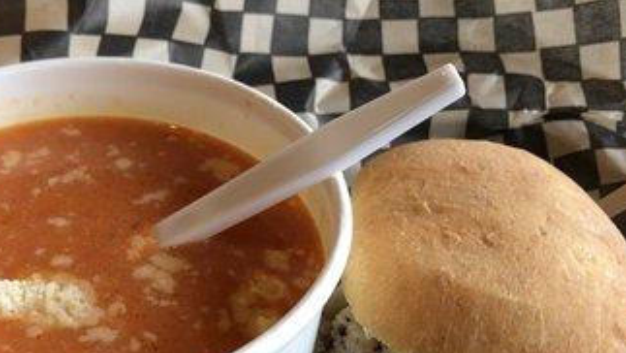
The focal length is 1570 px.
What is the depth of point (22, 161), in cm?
35.7
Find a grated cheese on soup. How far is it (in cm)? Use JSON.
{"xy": [43, 301], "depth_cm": 31.6}
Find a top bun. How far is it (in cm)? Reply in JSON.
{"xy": [499, 272], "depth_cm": 34.2}
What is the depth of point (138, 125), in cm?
37.1
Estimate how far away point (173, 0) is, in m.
0.433
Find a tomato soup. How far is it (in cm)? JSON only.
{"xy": [62, 264], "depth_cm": 32.6}
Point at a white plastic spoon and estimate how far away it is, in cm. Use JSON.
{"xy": [311, 158], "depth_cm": 31.9}
